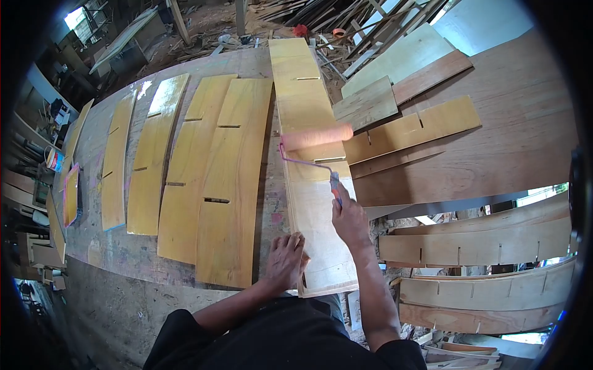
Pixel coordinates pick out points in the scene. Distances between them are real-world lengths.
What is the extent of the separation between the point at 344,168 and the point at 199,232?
0.529 m

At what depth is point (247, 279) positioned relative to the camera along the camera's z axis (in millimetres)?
564

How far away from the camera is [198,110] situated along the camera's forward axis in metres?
0.707

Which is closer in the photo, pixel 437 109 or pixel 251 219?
pixel 251 219

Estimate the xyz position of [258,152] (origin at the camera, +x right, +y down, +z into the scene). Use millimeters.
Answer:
(-128, -146, 671)

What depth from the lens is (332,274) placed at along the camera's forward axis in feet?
1.706

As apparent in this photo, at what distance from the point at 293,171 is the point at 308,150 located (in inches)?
3.35

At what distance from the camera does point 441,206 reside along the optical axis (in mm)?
1164

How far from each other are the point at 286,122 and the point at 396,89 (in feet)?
3.177

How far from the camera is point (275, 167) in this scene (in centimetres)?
67.0

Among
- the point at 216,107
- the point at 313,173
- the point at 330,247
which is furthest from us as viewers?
the point at 216,107

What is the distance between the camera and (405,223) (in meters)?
1.390

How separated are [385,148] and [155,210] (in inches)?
51.04

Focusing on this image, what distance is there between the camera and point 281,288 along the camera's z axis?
42.4cm

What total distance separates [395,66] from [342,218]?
141.1 cm

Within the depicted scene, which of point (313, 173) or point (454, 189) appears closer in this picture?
point (313, 173)

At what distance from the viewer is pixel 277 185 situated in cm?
65.5

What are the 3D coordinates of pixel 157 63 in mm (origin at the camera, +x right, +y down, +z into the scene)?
(-2131, -2033, 1854)

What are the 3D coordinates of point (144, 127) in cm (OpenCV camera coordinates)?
(-74.7, -32.9, 68.8)

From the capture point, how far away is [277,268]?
44.0 centimetres

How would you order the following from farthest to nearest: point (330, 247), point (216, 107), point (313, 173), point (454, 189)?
point (454, 189) > point (216, 107) > point (313, 173) > point (330, 247)

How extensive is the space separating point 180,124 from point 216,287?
0.694 metres
